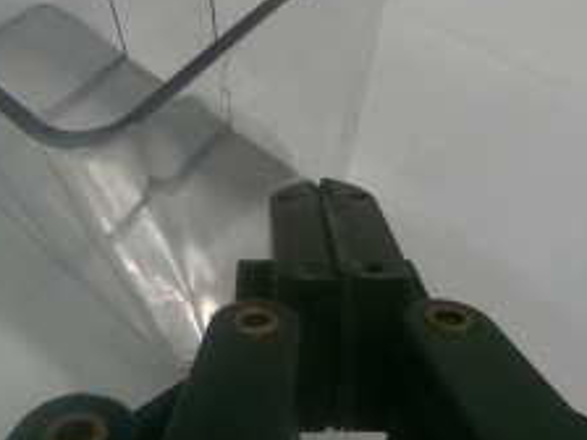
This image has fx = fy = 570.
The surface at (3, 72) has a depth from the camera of 17.4 cm.
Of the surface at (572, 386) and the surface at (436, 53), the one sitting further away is the surface at (436, 53).
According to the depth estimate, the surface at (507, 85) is 17.4 cm from the camera.
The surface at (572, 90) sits 17.4 cm from the camera.
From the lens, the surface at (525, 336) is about 13.6 cm away.
